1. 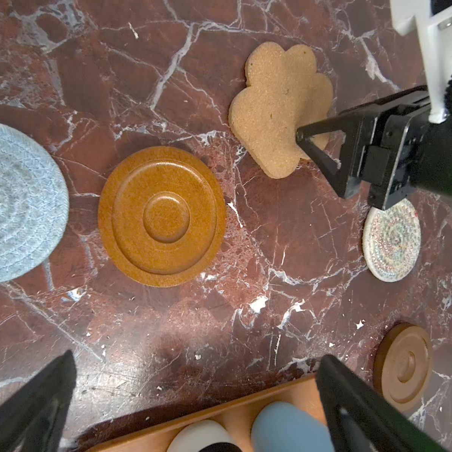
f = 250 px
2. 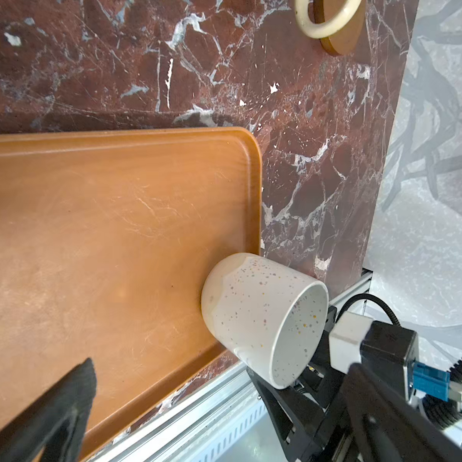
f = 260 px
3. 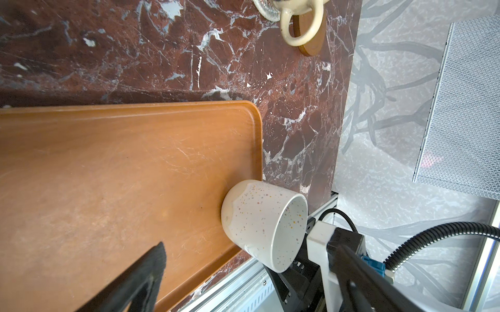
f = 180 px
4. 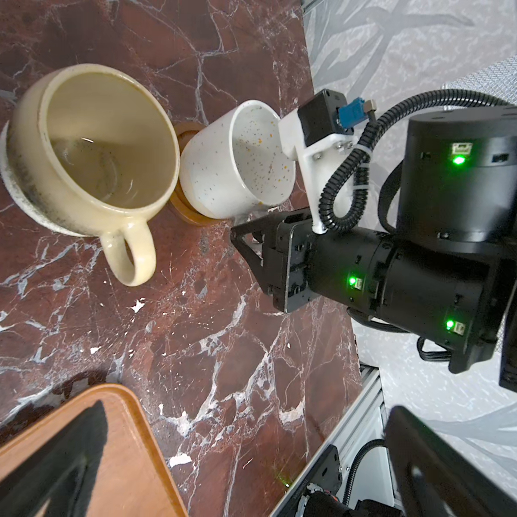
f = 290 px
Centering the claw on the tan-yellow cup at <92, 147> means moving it 12.7 centimetres left and 5.5 centimetres up.
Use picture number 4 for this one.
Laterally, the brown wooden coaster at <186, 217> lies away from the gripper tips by 5.9 centimetres left.
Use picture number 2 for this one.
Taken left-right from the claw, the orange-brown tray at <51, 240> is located 10.3 centimetres left.
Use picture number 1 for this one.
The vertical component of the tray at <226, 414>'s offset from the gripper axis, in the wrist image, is 18.2 centimetres down.
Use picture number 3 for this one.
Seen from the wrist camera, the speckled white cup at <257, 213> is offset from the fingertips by 1.1 centimetres right.
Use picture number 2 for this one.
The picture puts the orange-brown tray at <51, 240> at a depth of 16.3 centimetres.
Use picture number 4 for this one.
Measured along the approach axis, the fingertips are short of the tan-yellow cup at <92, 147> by 20.1 centimetres.
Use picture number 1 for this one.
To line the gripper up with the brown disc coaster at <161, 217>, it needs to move 2.6 centimetres left.
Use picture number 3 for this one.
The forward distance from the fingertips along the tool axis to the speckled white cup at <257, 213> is 9.3 centimetres.
